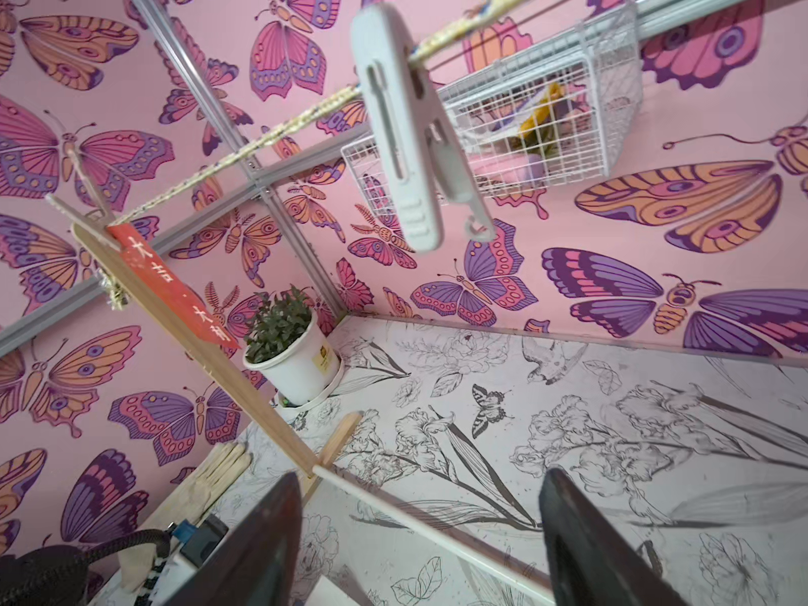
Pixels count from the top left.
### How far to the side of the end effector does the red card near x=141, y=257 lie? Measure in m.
left: 0.25

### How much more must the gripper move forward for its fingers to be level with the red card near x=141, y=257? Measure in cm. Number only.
22

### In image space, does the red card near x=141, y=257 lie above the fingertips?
yes

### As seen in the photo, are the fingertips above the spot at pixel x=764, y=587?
yes

